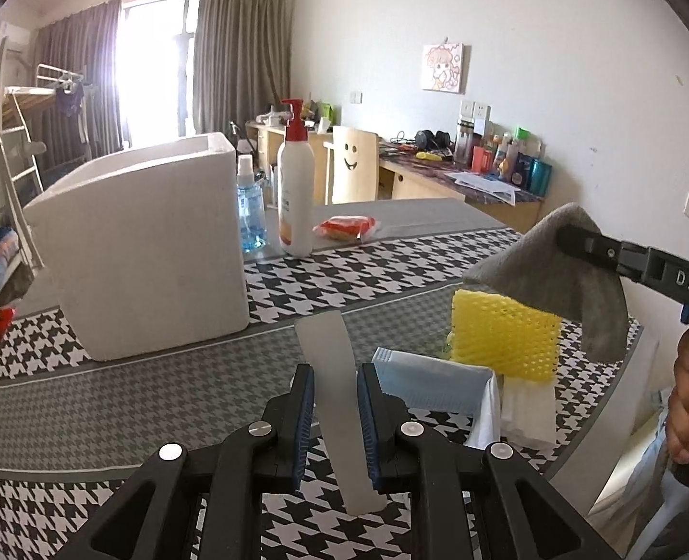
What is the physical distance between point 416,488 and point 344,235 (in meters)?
0.376

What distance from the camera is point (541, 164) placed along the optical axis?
93.4cm

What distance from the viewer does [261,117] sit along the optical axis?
2632 mm

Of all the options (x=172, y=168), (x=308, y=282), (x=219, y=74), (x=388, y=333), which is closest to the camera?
(x=172, y=168)

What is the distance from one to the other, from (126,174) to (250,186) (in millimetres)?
210

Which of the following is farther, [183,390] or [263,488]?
[183,390]

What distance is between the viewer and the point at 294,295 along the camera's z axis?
12.25 inches

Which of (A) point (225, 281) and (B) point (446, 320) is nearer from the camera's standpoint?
(A) point (225, 281)

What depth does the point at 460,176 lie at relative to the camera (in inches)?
37.99

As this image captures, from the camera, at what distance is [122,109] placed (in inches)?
88.59

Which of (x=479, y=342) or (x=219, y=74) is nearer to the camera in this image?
(x=479, y=342)

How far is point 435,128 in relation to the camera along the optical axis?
4.784ft

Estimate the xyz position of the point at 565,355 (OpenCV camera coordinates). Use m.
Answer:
(0.251, 0.080, 0.258)

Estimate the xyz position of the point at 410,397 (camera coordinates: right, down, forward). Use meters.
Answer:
(0.048, 0.084, 0.197)

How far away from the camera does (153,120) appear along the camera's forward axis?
8.655ft

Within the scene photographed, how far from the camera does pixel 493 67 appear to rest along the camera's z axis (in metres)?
0.999

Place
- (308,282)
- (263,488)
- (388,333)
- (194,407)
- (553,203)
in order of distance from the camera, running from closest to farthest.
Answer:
(263,488) → (194,407) → (388,333) → (308,282) → (553,203)

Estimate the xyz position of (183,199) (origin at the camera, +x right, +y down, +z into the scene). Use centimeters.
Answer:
(-10.7, -5.6, 17.2)

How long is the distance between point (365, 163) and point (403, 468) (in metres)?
1.172

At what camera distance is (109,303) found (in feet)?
0.585

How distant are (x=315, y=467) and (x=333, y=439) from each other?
2.89 inches

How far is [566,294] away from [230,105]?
3781mm

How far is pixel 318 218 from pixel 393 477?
0.461 metres
